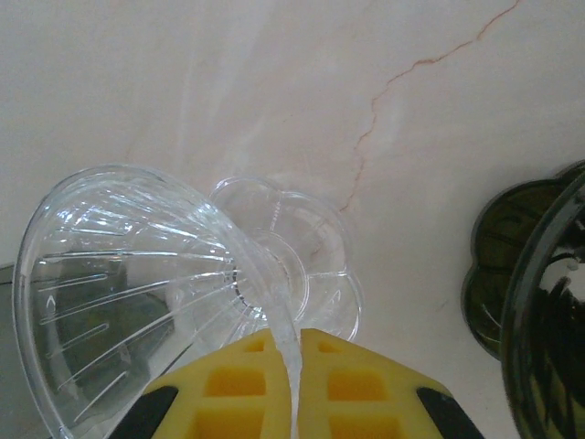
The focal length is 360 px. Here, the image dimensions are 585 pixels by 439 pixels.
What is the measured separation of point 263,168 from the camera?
0.17 meters

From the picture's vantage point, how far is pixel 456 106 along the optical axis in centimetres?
15.1

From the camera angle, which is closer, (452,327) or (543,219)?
(543,219)

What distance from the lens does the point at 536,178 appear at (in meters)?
0.14

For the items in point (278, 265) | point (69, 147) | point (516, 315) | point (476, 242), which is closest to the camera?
point (516, 315)

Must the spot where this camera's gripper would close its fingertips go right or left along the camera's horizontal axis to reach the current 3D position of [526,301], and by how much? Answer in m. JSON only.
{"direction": "right", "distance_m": 0.048}

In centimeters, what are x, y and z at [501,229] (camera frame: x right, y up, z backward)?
(8.0, -0.4, -13.6)

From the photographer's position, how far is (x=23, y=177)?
0.21 metres

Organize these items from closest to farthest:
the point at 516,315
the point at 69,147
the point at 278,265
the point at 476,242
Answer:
1. the point at 516,315
2. the point at 476,242
3. the point at 278,265
4. the point at 69,147

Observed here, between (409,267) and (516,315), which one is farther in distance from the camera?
(409,267)

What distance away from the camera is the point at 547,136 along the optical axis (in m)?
0.14

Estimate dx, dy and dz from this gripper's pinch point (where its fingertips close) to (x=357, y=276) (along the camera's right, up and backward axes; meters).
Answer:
(0.029, 0.008, -0.070)

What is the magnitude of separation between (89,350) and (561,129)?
8.77 inches

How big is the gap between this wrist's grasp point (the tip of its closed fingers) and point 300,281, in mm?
78

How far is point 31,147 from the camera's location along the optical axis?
8.36 inches

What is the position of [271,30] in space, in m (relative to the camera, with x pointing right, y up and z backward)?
(-0.009, 0.090, -0.171)

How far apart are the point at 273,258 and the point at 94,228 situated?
0.269 ft

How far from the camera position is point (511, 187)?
0.14 meters

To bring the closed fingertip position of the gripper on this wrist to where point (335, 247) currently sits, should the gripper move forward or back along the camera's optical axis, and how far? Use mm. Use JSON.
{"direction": "forward", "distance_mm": 73}

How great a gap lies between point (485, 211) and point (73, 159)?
21.4cm

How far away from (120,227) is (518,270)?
5.93 inches

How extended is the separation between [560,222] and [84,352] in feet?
0.60

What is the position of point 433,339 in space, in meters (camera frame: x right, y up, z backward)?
(0.063, -0.053, -0.156)

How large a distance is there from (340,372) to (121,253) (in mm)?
133

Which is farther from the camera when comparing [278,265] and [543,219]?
[278,265]

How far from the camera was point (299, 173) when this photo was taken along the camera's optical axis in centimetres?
17.0

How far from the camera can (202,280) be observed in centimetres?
17.8
